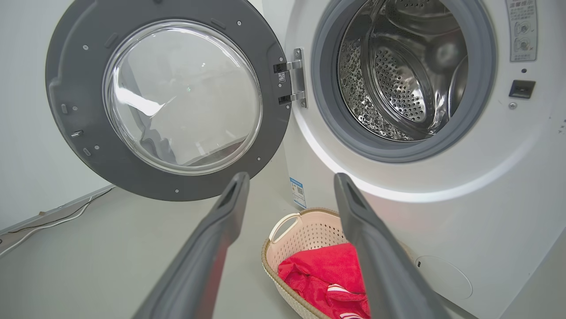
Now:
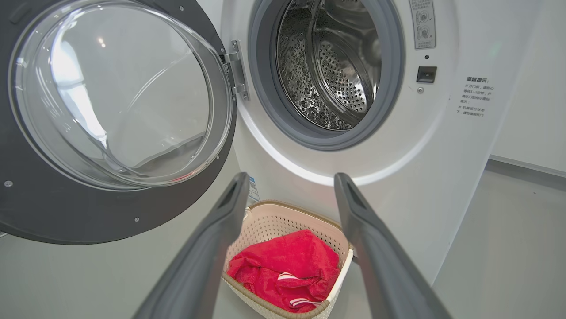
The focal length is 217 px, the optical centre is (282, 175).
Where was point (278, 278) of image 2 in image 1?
[328, 289]
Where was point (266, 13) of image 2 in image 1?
[335, 21]
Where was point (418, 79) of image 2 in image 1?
[511, 94]
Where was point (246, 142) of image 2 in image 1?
[299, 148]
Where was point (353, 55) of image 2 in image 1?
[415, 61]
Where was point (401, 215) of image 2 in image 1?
[473, 237]
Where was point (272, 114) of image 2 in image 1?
[330, 122]
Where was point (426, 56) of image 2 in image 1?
[523, 70]
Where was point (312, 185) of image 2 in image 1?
[369, 197]
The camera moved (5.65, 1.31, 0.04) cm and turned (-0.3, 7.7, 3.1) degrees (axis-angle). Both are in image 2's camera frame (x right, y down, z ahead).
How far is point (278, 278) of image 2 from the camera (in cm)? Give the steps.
Match in image 1: (328, 289)
Lens distortion: small
Without the rotation = (328, 289) rotated by (0.3, -7.7, -3.1) degrees = (304, 283)
Disparity in x = 304 − 278 = 26 px
Pixels from centre = 304 − 282 = 22 px
Depth = (focal length × move right − pixels from centre × move ahead) ÷ disparity = (217 × 5.65 − 22 × 0.04) ÷ 26 = (1226.05 − 0.88) ÷ 26 = 1225.17 ÷ 26 = 47.1 cm
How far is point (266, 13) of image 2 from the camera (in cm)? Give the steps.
Match in image 1: (335, 21)
Lens distortion: small
Without the rotation = (335, 21) rotated by (0.3, -7.7, -3.1) degrees = (297, 21)
Disparity in x = 297 − 266 = 31 px
Pixels from centre = 297 − 282 = 15 px
Depth = (focal length × move right − pixels from centre × move ahead) ÷ disparity = (217 × 5.65 − 15 × 0.04) ÷ 31 = (1226.05 − 0.6) ÷ 31 = 1225.45 ÷ 31 = 39.5 cm
